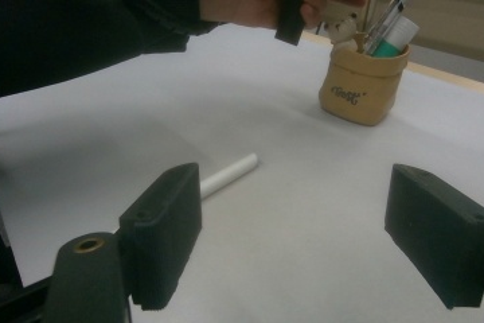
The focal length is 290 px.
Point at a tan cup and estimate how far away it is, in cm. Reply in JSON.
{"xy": [356, 92], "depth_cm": 29.9}
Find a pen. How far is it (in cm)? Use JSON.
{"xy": [381, 27], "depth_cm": 28.6}
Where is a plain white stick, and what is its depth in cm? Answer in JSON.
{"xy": [217, 182], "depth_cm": 23.9}
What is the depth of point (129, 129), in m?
0.312
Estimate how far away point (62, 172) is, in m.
0.258
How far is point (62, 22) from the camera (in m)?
0.213
